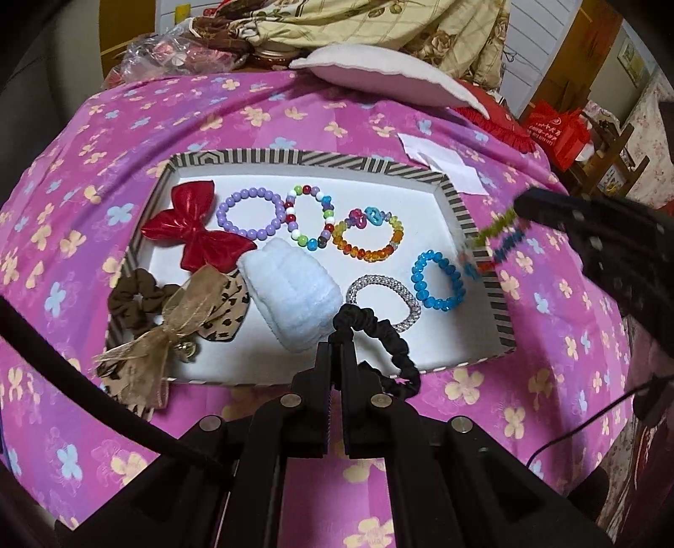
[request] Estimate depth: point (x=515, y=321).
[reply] 0.251 m or so.
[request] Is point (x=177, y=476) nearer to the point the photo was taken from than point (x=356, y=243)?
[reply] yes
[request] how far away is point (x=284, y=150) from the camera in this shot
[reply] Somewhere near 0.247 m.
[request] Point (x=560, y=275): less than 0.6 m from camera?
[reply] yes
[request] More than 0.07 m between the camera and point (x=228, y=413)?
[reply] yes
